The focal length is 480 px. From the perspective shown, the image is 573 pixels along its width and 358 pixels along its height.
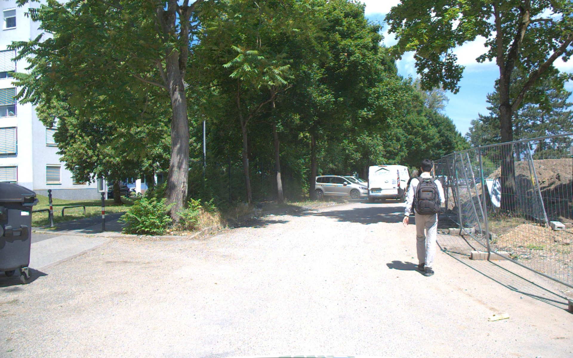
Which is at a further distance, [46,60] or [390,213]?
[390,213]

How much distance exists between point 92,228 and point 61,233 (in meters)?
1.17

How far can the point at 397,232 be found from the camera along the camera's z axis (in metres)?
12.9

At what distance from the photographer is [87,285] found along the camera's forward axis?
698 centimetres

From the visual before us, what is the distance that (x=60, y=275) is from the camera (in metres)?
7.73

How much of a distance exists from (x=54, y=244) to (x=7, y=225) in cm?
486

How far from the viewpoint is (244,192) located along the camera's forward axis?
20470 millimetres

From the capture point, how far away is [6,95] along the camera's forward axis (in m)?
40.2

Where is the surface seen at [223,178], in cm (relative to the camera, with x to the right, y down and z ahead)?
(-250, 10, 1773)

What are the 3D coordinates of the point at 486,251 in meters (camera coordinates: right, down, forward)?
(3.63, 1.34, 8.97)

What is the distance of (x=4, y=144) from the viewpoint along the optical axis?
39990 millimetres

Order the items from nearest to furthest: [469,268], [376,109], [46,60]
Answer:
[469,268] < [46,60] < [376,109]

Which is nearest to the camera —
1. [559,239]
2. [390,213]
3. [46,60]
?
[559,239]

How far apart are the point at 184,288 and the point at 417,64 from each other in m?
12.6

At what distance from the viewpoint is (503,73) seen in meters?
13.5

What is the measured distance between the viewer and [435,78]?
56.4 feet

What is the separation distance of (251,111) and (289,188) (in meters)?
11.6

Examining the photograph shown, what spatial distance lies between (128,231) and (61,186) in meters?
32.9

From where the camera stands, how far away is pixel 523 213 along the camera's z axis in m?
13.1

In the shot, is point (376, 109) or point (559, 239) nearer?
point (559, 239)

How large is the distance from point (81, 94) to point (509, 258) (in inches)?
445

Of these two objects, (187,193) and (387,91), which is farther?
(387,91)

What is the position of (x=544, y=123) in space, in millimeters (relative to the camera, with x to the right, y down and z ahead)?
(34085, -6707, 64772)
